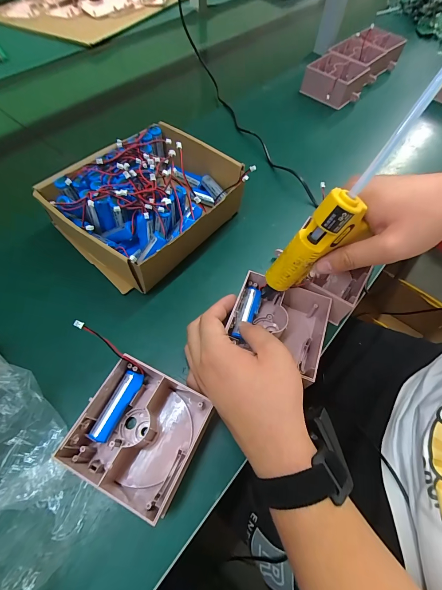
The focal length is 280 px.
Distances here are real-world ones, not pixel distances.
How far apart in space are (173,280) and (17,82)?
0.63 meters

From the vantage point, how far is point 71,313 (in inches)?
13.57

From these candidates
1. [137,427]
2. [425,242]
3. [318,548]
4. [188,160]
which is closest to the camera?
[318,548]

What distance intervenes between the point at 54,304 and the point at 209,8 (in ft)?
3.51

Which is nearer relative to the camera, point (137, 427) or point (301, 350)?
point (137, 427)

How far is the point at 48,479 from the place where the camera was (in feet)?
0.85

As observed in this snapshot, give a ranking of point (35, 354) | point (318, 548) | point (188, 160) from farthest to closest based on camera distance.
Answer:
point (188, 160) → point (35, 354) → point (318, 548)

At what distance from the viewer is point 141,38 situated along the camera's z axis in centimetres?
73.6

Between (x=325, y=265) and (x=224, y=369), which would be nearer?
(x=224, y=369)

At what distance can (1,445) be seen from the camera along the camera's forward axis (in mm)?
259

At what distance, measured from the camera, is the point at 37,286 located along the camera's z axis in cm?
35.7

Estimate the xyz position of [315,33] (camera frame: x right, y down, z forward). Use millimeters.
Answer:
(300, -827, 893)

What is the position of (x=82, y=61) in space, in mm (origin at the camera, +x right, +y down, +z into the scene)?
(-338, -569, 690)

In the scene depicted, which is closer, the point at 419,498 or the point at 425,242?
the point at 425,242

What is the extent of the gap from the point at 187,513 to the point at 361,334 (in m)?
0.39

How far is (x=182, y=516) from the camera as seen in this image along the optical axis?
0.26 meters

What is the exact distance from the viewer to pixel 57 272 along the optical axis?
0.36m

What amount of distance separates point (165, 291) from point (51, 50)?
2.391 feet

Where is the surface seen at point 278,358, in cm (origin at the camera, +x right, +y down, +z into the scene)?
(4.9, 5.5, 24.6)

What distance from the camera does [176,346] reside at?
1.131 ft

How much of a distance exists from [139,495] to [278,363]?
0.564ft

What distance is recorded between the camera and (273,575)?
1.109 ft

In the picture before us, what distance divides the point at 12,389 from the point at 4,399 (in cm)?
1.3
